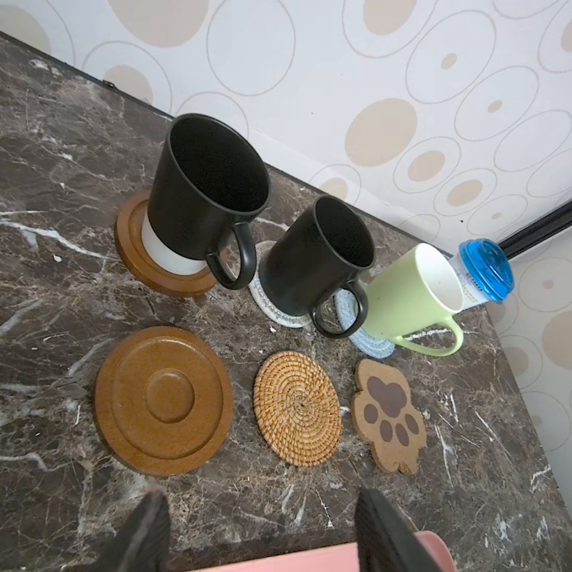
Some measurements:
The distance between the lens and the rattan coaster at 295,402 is 346 mm.
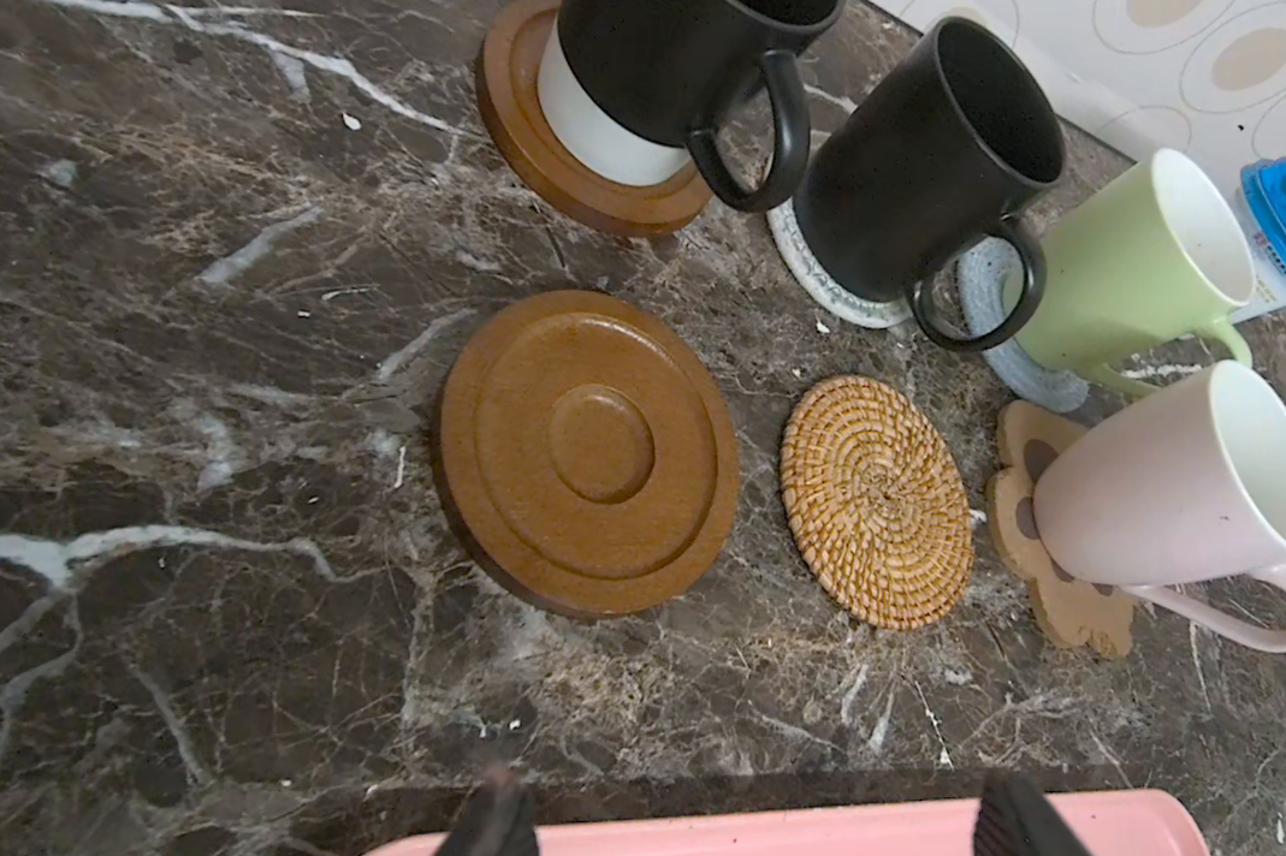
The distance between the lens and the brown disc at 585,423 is 283 mm.
